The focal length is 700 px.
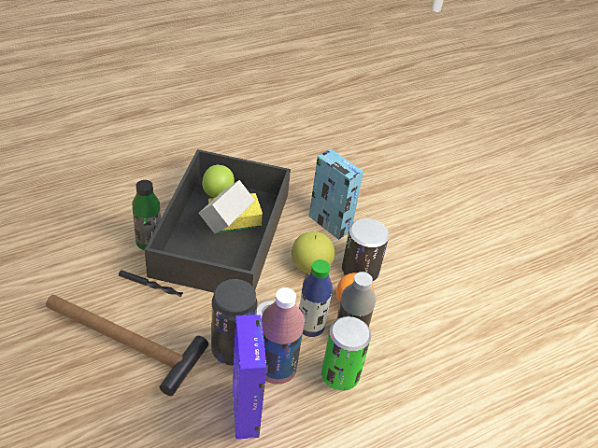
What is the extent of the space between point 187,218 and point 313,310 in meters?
0.373

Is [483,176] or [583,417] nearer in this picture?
[583,417]

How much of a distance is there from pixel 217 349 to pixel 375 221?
0.377 meters

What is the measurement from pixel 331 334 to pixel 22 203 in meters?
0.712

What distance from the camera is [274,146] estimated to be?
1608mm

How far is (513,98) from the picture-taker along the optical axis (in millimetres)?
1845

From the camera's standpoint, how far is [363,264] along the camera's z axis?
1.291 m

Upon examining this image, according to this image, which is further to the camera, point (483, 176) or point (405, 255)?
point (483, 176)

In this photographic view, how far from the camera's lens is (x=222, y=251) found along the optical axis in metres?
1.356

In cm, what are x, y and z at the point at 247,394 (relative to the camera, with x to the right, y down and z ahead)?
(-7.4, 24.2, 99.5)

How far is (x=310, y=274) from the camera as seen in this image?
1.155 metres

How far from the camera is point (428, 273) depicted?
1.370 meters

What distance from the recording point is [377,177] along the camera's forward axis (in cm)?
156.2

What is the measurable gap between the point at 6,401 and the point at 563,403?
91.1cm

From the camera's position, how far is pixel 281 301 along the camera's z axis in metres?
1.041

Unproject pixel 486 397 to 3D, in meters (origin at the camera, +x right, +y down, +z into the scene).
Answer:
(0.316, 0.292, 1.180)

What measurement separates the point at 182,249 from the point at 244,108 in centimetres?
49.0

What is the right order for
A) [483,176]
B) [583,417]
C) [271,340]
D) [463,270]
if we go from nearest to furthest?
[271,340], [583,417], [463,270], [483,176]

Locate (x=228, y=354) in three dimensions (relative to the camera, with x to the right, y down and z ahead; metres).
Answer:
(-0.116, 0.214, 1.149)

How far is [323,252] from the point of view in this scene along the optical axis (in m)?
1.293

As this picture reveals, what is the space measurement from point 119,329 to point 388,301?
0.489m

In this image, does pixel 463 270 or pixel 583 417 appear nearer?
pixel 583 417

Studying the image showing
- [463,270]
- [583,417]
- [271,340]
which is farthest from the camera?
[463,270]
